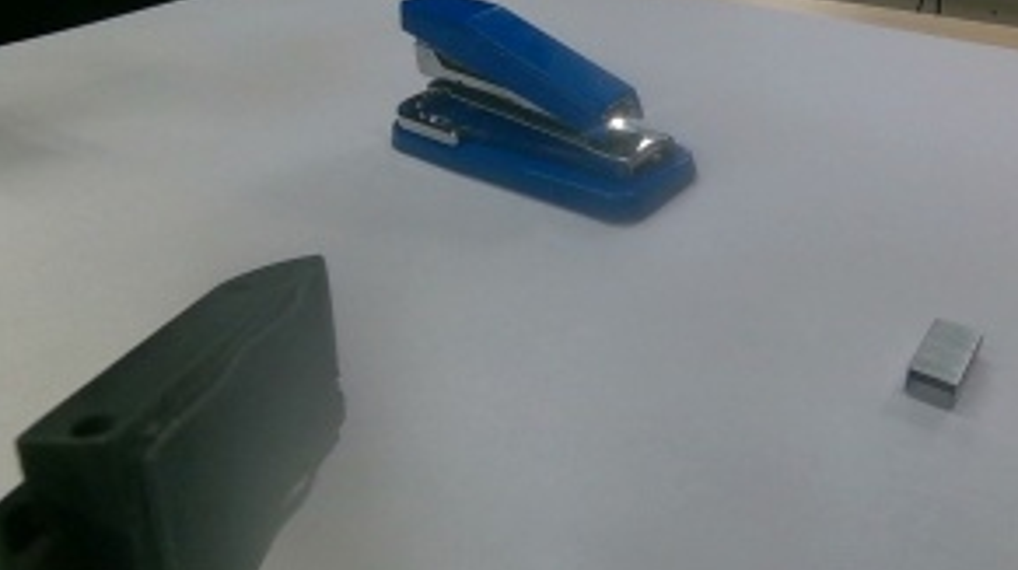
Prompt: Find the true width of the blue stapler seen at (522, 120). (Unit: centimeters) Digits only.
Response: 5.6

